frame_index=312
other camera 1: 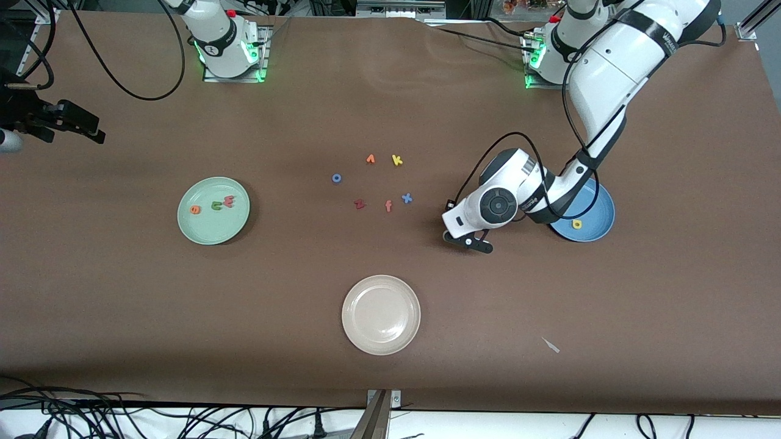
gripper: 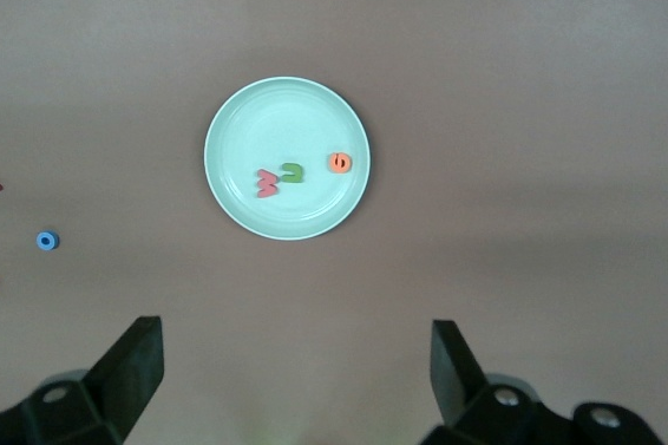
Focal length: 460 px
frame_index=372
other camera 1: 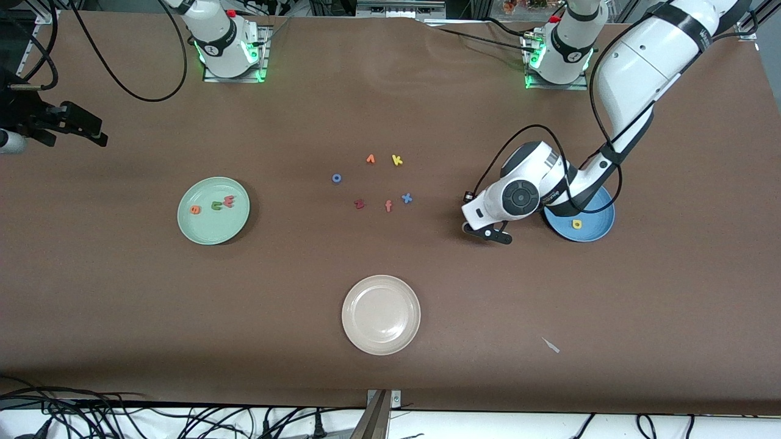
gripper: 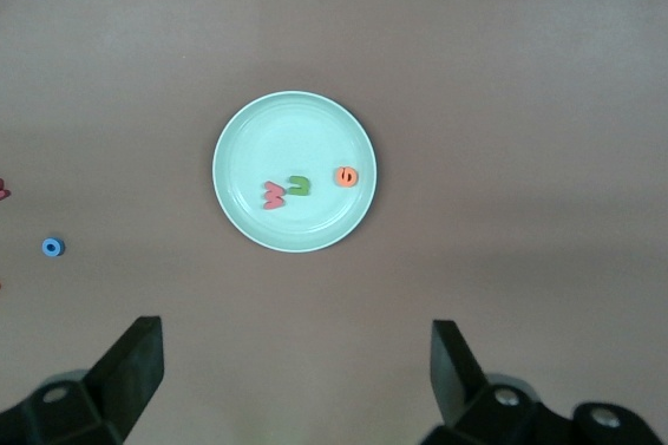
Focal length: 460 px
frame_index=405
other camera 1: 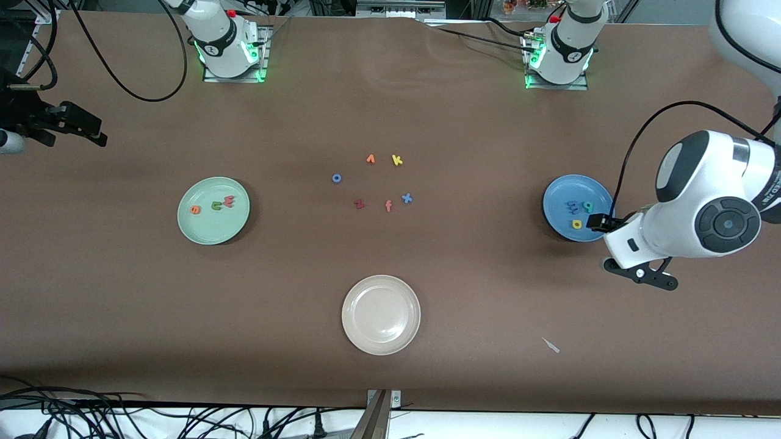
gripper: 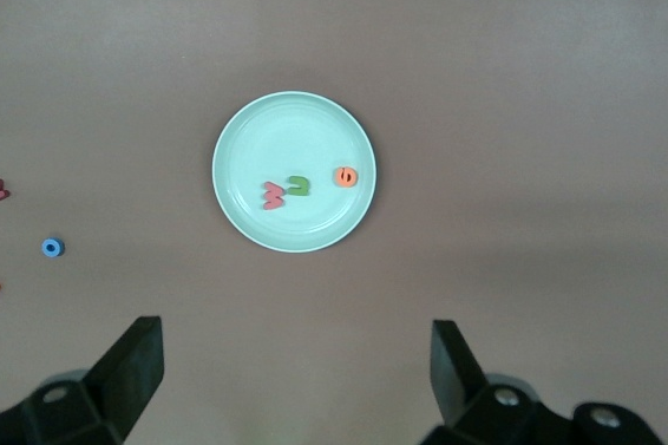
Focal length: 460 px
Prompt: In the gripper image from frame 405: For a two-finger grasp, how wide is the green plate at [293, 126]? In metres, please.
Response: 0.198 metres

